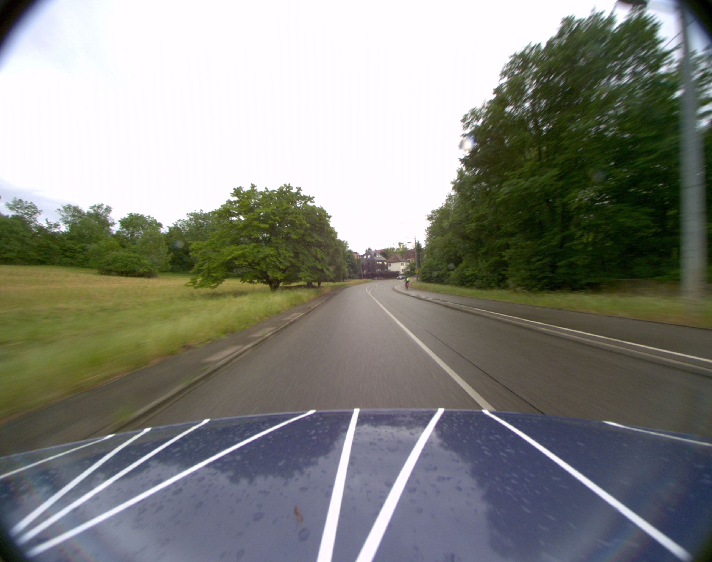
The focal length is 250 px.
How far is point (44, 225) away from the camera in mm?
54346

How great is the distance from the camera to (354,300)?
66.3ft

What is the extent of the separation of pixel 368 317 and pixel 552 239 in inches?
436

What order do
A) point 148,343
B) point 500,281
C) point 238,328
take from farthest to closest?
point 500,281 > point 238,328 > point 148,343

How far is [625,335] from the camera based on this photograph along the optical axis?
6.20 metres

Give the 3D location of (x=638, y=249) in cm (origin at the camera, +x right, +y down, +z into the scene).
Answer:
(1471, -182, 1306)

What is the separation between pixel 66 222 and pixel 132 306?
74.6 m

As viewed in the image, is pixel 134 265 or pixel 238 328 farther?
pixel 134 265

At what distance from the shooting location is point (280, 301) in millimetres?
13681

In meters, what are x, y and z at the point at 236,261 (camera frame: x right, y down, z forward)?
(-11.04, -2.03, 22.91)

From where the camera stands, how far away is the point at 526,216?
1443 centimetres

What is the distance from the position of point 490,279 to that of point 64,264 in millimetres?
80634

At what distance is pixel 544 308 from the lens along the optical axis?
1103 centimetres

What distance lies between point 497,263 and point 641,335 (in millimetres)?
19269

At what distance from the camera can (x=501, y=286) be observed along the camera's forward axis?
2290cm

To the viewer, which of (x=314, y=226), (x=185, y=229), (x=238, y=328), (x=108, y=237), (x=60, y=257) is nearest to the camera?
(x=238, y=328)

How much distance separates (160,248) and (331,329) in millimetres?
56970

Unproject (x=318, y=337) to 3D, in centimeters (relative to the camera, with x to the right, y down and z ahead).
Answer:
(-118, 162, 756)

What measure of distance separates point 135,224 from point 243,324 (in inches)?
3215

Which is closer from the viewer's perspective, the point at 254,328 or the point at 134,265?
the point at 254,328

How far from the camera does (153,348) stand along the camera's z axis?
500 centimetres

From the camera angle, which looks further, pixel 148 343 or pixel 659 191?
pixel 659 191

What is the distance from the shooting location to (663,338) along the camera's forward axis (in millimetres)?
5782
